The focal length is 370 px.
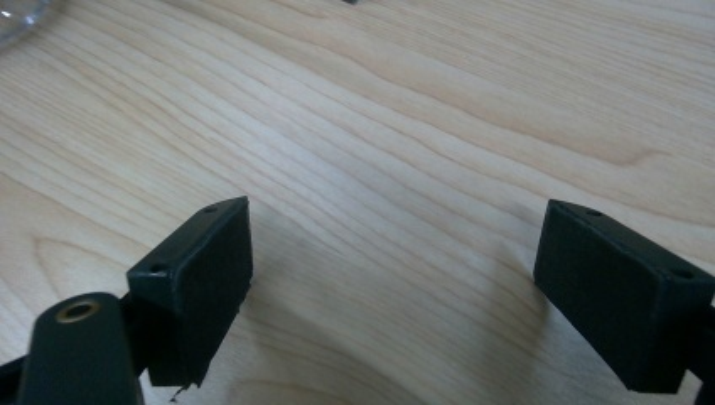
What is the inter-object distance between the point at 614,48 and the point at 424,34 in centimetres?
7.6

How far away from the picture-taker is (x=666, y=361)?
2.43 inches

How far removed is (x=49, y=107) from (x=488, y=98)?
161 mm

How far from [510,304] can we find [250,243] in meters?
0.073

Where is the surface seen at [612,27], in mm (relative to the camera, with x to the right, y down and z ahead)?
(106, -72, 151)

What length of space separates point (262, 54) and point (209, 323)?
0.111 metres

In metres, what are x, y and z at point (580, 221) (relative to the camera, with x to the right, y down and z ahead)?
(0.047, 0.004, 0.076)

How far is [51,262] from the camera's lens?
4.24 inches

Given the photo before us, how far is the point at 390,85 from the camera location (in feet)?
0.450

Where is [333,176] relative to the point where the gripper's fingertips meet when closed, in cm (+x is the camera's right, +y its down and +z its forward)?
(-1.7, -1.5, 0.7)

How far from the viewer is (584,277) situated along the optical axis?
0.075 m

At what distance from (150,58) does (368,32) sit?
0.288 ft

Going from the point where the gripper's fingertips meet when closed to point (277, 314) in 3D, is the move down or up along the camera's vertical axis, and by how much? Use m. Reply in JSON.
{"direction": "down", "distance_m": 0.024}

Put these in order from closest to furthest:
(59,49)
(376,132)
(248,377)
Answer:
(248,377)
(376,132)
(59,49)

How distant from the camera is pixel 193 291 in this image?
0.064 m

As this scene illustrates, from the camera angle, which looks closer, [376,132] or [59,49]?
[376,132]

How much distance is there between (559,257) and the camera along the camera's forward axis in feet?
0.270

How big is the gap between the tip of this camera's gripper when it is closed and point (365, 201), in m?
0.010

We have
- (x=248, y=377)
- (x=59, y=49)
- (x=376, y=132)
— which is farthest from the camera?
(x=59, y=49)

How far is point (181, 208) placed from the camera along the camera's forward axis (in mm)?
115

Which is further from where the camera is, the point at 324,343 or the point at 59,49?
the point at 59,49

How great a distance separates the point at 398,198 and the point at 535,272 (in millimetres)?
45

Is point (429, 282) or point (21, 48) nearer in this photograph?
point (429, 282)

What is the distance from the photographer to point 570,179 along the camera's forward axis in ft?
0.388

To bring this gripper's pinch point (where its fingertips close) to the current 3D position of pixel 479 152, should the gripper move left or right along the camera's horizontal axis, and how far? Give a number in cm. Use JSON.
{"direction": "right", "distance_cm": 3.2}

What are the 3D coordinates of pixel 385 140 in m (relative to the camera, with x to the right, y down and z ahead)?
(0.010, -0.021, 0.126)

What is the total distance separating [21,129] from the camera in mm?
130
